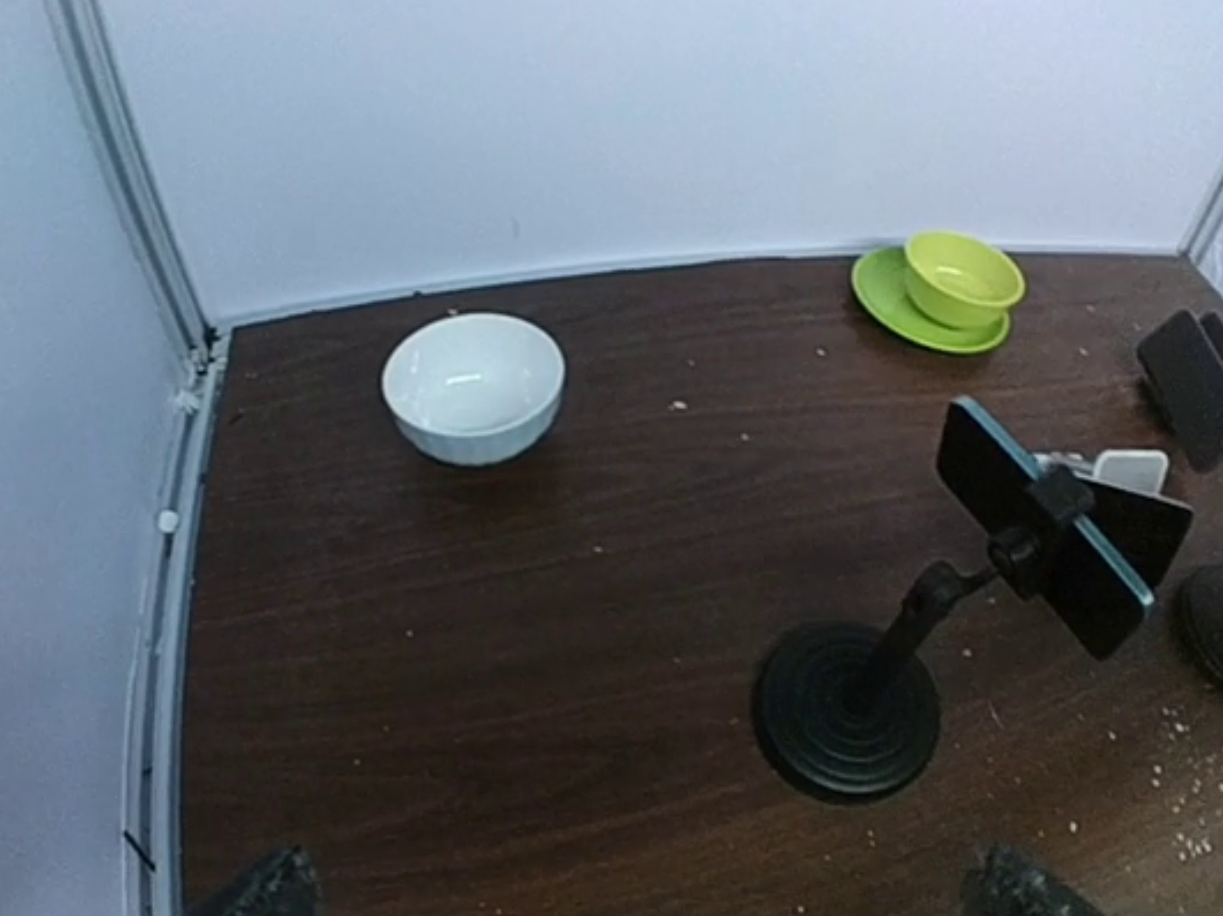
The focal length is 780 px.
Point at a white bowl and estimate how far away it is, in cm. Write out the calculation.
Pixel: (474, 381)
Edges: (384, 389), (561, 389)
Apparent span = 561 - 384 = 177 px
Real span ≈ 11.9 cm
Distance = focal length * real span / apparent span = 780 * 11.9 / 177 = 52.4 cm
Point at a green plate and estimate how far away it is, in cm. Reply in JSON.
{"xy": [880, 291], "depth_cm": 66.7}
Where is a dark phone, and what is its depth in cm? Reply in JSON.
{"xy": [1094, 591], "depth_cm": 31.9}
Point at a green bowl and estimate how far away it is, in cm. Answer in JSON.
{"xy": [963, 273], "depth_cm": 67.0}
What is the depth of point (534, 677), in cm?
44.0
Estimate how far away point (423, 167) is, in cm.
58.6
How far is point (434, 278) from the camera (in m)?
0.675
